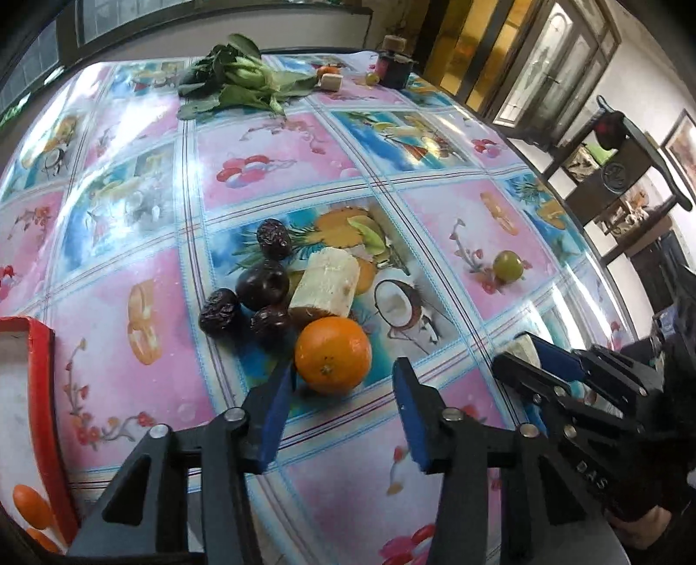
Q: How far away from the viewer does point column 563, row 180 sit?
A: ~2056 mm.
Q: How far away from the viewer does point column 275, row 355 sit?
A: ~135 mm.
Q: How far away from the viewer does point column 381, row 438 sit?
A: ~125 mm.
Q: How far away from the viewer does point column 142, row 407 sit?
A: ~106 mm.
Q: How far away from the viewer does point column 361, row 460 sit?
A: ~118 mm.
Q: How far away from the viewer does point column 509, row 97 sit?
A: ~1599 mm.
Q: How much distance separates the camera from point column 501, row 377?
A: ~137 mm.
